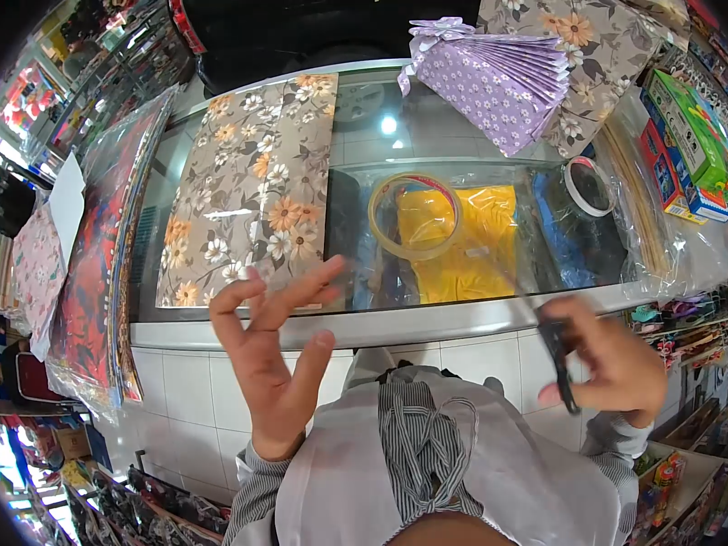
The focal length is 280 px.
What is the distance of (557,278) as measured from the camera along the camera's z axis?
1.238 ft

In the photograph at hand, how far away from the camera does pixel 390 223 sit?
0.446 meters

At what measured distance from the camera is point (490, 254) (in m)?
0.410

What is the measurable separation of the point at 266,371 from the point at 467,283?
1.060 feet

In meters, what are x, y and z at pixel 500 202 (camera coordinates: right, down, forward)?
(0.229, -0.120, 0.421)

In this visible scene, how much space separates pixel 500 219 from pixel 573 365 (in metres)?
0.294

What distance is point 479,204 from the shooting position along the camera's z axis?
1.430ft

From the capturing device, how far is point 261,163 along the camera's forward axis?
0.939 ft

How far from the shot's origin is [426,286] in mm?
396

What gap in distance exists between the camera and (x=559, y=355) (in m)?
0.161

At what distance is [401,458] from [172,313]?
0.864ft

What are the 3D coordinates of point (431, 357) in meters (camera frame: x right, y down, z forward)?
(0.309, 0.389, 1.224)

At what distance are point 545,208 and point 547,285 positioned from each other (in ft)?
0.419

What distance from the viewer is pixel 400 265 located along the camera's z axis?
425 millimetres

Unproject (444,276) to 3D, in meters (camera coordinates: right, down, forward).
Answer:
(0.120, 0.004, 0.406)

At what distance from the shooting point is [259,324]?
0.548 feet
